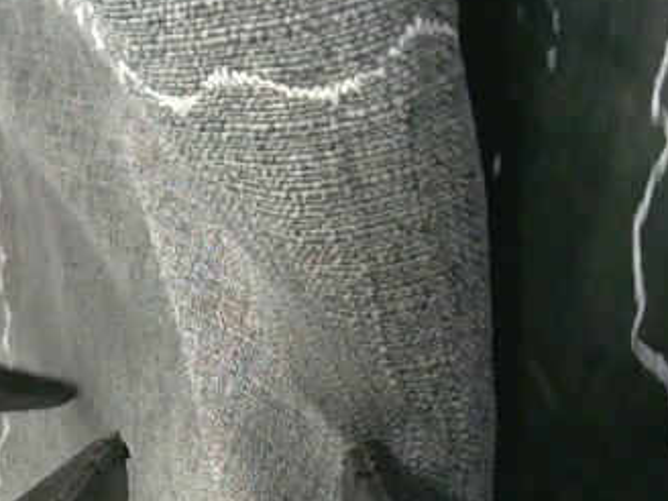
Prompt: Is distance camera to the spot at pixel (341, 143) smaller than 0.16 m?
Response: yes

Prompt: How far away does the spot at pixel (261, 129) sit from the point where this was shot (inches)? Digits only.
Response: 5.2

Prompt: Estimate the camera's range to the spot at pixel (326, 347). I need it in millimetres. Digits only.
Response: 141

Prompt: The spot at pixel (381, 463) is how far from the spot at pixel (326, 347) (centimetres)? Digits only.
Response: 2.3

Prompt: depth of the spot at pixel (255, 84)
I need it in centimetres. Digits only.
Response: 13.0

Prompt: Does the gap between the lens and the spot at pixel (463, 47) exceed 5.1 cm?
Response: yes

